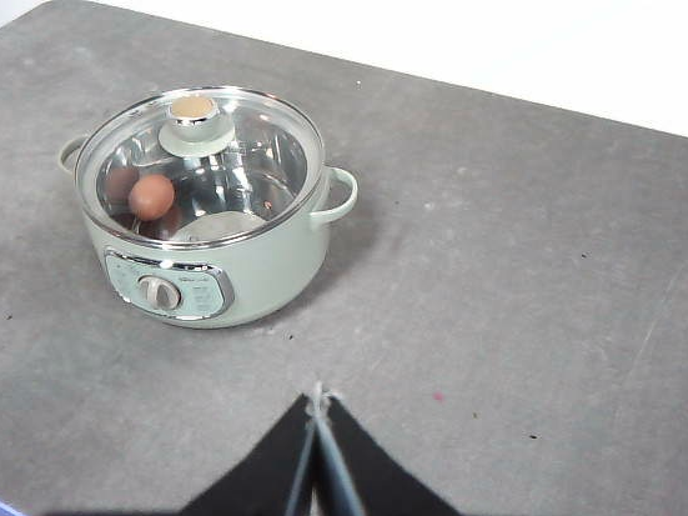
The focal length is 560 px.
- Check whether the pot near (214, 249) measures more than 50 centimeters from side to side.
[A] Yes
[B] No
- [B]
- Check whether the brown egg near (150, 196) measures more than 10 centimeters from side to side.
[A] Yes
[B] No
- [B]
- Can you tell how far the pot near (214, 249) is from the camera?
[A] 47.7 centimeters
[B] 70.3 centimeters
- [A]
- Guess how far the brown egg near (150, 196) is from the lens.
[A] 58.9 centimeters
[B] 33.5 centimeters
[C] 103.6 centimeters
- [A]
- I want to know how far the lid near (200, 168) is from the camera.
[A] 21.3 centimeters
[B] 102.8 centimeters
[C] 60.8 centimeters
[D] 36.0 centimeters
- [C]
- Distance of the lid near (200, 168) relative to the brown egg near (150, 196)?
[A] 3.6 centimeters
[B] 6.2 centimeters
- [B]
